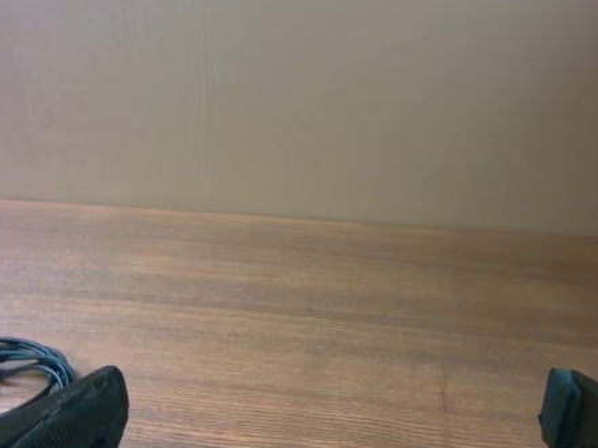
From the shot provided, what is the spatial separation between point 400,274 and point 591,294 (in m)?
0.214

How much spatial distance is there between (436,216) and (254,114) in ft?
0.953

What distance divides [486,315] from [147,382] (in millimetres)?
317

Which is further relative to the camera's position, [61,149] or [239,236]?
[61,149]

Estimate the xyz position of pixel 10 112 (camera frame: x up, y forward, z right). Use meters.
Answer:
(0.155, 0.651, -0.401)

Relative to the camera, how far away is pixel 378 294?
460mm

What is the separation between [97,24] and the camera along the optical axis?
1.896ft

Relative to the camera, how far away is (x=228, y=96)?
23.20 inches

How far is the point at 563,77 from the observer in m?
0.510

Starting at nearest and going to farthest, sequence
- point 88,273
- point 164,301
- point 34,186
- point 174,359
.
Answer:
point 174,359, point 164,301, point 88,273, point 34,186

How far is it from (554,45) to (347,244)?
0.350 metres

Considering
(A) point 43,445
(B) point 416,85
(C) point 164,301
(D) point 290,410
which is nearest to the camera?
(A) point 43,445

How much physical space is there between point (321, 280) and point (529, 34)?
38.2cm

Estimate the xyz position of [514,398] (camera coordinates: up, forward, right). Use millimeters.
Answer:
(-137, 325, 169)

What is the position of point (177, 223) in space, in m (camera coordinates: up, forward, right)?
(0.001, 0.628, -0.166)

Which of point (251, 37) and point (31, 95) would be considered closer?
point (251, 37)

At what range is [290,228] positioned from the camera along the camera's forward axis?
2.000 feet

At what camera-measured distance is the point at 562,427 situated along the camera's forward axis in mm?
86

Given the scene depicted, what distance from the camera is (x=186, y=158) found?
0.637 m

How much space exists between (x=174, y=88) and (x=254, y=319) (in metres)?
0.342

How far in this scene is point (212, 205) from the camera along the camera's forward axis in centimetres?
66.2

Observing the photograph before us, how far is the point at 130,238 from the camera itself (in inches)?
22.97

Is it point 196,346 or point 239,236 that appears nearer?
point 196,346
